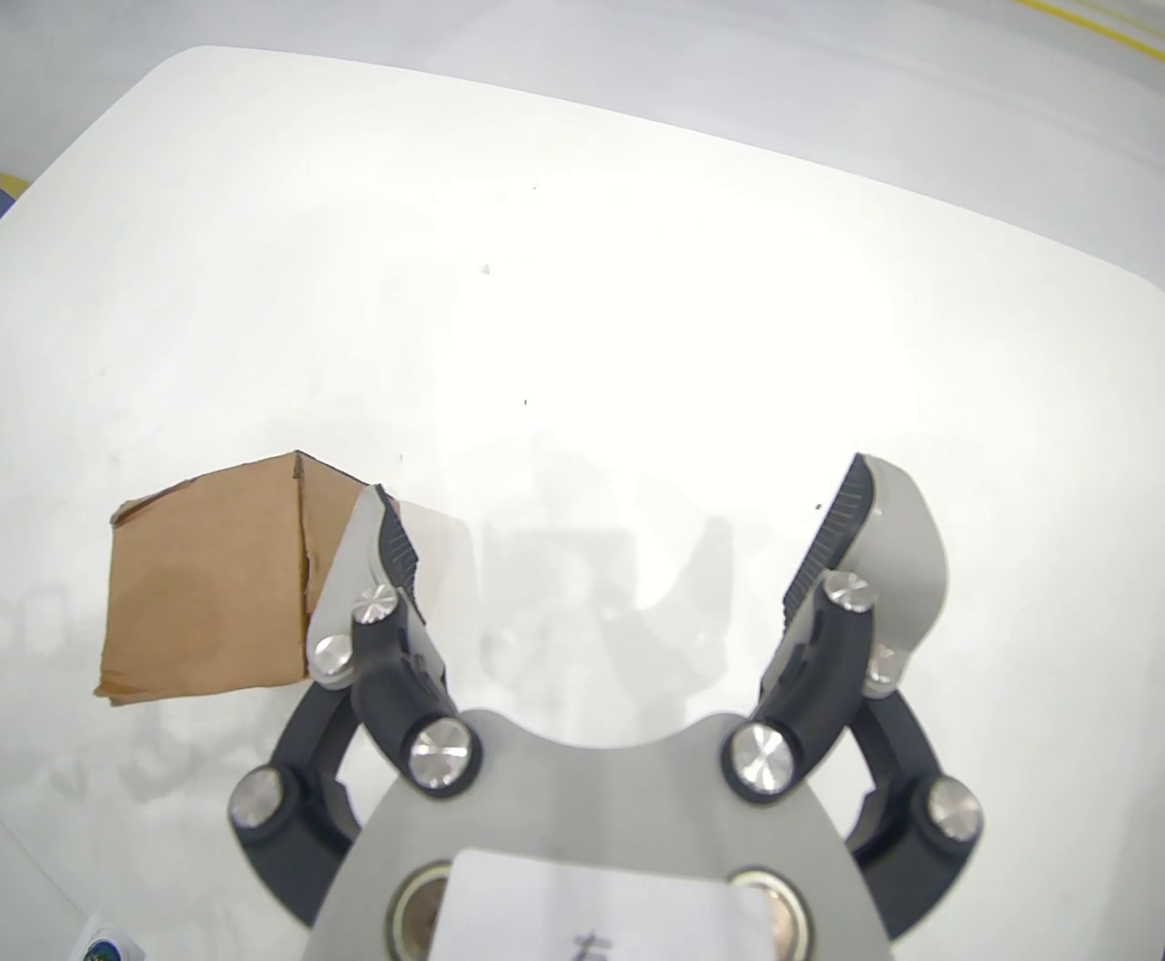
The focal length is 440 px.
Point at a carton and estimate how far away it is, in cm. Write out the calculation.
Location: (206, 581)
Edges: (219, 692), (241, 465)
Size in the image = √((241 - 219)² + (692 - 465)²) = 228 px
Actual size ≈ 8.0 cm
Distance = focal length · actual size / size in the image = 440 · 8.0 / 228 = 15.4 cm
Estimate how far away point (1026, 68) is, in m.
1.355
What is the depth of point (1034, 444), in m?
0.240
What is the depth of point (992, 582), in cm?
21.6
